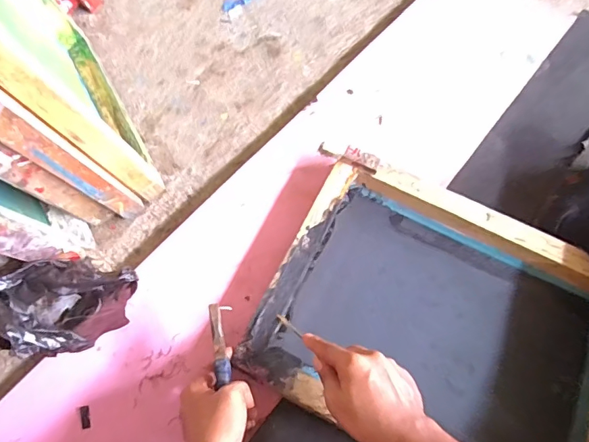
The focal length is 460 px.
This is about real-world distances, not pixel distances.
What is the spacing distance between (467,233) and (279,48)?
47.9 centimetres

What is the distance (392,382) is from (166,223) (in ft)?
1.311

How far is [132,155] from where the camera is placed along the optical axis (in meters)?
0.608

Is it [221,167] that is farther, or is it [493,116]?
[493,116]

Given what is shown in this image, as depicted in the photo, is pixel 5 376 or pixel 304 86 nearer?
pixel 5 376

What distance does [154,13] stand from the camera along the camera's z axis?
86.2 cm

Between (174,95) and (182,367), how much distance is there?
485 mm

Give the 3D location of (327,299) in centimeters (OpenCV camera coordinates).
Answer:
(4.4, 11.4, 66.2)

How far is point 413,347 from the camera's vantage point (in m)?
0.637

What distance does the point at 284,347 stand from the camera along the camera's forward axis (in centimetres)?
60.4

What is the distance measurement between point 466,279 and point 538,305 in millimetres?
97

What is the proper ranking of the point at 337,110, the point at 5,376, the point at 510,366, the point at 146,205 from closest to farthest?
the point at 5,376 < the point at 510,366 < the point at 146,205 < the point at 337,110

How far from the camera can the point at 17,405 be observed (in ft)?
1.714

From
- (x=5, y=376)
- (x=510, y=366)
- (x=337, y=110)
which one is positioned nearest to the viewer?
(x=5, y=376)

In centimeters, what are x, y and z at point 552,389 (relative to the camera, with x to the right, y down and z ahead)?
(32.1, 21.4, 61.1)

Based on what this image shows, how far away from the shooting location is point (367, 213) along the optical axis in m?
0.704

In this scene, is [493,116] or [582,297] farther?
[493,116]

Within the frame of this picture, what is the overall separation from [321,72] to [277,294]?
1.449ft

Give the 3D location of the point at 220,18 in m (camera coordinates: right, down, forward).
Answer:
(-0.149, -0.395, 0.891)

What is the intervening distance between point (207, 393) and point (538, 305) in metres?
0.456

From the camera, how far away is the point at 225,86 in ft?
2.684

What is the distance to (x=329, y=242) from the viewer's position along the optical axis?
0.687 meters

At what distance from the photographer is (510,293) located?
650 mm
